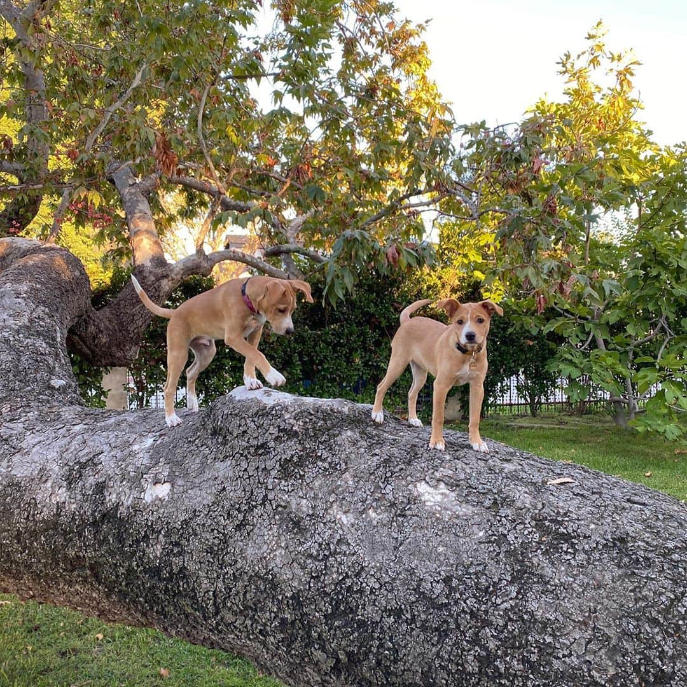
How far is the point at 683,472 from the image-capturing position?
23.7 feet

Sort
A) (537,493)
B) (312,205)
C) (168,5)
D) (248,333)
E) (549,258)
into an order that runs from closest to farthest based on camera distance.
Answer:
1. (537,493)
2. (248,333)
3. (549,258)
4. (168,5)
5. (312,205)

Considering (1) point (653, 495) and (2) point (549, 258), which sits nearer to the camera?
(1) point (653, 495)

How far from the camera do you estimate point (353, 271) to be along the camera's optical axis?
3889 millimetres

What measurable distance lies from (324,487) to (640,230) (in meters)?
7.66

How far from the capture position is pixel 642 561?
135 cm

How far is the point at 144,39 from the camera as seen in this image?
4.68 m

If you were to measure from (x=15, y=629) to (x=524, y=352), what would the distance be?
8.54m

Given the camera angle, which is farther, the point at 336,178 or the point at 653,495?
the point at 336,178

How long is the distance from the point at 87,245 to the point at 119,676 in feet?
57.1

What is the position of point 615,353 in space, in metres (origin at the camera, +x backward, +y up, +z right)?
(-7.77, -0.14, 3.83)

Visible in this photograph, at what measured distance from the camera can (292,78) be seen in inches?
192

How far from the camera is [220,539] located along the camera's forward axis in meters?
1.64

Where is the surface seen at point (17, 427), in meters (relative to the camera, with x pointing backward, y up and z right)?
(-2.34, -0.36, -1.38)

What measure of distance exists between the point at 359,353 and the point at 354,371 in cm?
30

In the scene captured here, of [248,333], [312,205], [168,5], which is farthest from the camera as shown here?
[312,205]

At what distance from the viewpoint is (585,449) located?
8.33m

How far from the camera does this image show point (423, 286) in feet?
30.5

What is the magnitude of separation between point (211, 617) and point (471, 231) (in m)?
5.53

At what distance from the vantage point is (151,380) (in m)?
7.71

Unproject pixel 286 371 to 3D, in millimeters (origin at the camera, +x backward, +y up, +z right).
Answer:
(-8430, -423, -870)

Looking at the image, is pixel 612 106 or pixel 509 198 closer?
pixel 509 198

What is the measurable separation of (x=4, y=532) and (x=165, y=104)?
6.47 meters
